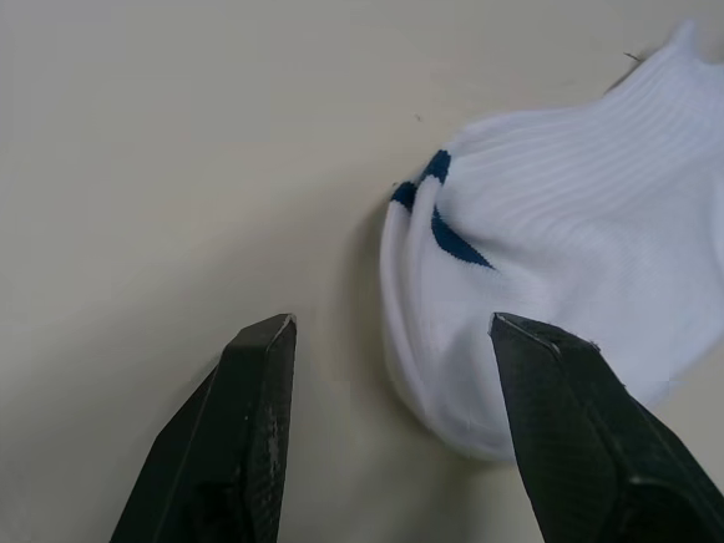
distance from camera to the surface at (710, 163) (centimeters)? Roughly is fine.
Estimated at 17 centimeters.

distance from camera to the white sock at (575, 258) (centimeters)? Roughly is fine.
Estimated at 13 centimeters.

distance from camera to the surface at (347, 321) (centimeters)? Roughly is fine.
Estimated at 12 centimeters.

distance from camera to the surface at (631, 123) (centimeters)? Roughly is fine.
Estimated at 17 centimeters.

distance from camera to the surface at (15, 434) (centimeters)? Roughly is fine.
Estimated at 9 centimeters.

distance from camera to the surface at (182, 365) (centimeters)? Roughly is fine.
Estimated at 10 centimeters.

